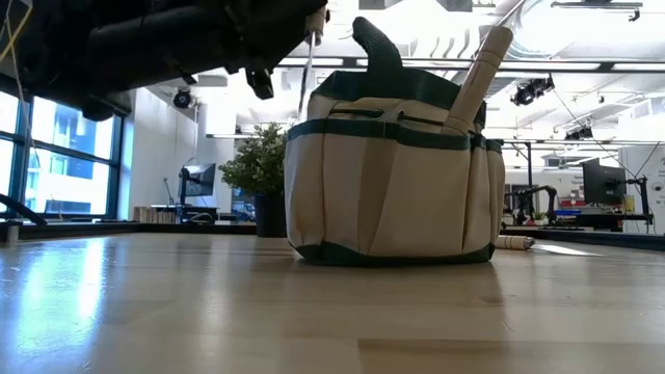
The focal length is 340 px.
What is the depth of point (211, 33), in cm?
27.9
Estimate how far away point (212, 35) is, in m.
0.278
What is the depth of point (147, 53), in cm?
28.7
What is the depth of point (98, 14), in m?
0.304
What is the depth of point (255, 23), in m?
0.270
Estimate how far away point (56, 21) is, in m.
0.288
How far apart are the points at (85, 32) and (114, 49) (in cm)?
5.2
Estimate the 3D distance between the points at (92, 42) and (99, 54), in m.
0.011
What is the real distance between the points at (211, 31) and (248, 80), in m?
0.079
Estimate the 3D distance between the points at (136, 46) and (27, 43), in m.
0.101
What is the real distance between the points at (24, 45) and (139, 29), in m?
0.108
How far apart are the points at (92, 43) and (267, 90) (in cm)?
15.5
